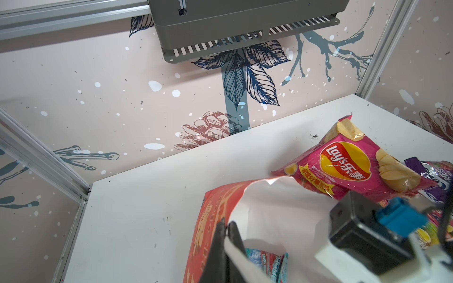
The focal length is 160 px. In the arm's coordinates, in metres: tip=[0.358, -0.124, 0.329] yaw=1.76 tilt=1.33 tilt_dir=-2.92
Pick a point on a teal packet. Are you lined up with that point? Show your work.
Teal packet: at (266, 262)
Where the gripper would land if lowered straight down: below the picture
Gap right in the picture: about 0.044 m
Gap up in the picture: about 0.036 m
Picture right, in the arm's axes = (cos(yaw), sin(yaw)) = (cos(1.76), sin(1.76)) = (-0.188, 0.982)
Picture up, in the arm's axes = (-sin(yaw), cos(yaw)) = (-0.982, -0.188)
Move = gap right * picture right + gap up * picture up = 0.044 * (-0.188, 0.982) + 0.036 * (-0.982, -0.188) = (-0.044, 0.036) m
Goal = tip + move = (0.358, -0.124) + (-0.044, 0.036) = (0.314, -0.088) m
Length of the move = sqrt((-0.044)^2 + 0.036^2) = 0.057 m
Lined up (within 0.02 m)? 0.057 >= 0.02, so no
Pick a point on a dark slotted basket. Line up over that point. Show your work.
Dark slotted basket: at (244, 26)
Where the gripper would land if lowered straight down: below the picture
Gap right in the picture: about 0.045 m
Gap up in the picture: about 0.302 m
Picture right, in the arm's axes = (cos(yaw), sin(yaw)) = (cos(1.76), sin(1.76)) = (-0.188, 0.982)
Picture up, in the arm's axes = (-sin(yaw), cos(yaw)) = (-0.982, -0.188)
Move = gap right * picture right + gap up * picture up = 0.045 * (-0.188, 0.982) + 0.302 * (-0.982, -0.188) = (-0.305, -0.013) m
Goal = tip + move = (0.358, -0.124) + (-0.305, -0.013) = (0.053, -0.137) m
Length of the move = sqrt((-0.305)^2 + (-0.013)^2) = 0.305 m
Lined up to begin with (within 0.02 m)? 0.305 >= 0.02, so no
